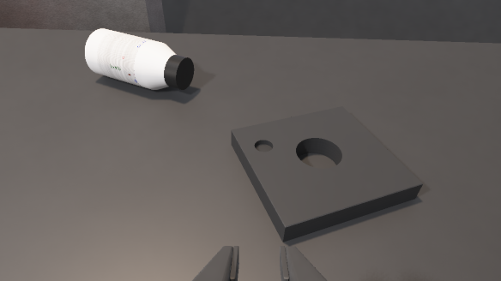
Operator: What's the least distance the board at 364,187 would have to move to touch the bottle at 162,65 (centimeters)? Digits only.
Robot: 7.9
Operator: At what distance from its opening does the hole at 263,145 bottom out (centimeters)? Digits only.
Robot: 0.4
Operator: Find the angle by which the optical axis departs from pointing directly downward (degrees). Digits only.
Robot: 50
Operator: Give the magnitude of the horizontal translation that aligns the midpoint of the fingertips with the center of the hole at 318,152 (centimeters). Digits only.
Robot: 13.7
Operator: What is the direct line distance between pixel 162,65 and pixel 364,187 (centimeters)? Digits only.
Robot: 20.0
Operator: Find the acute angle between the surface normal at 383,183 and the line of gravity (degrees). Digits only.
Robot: 0
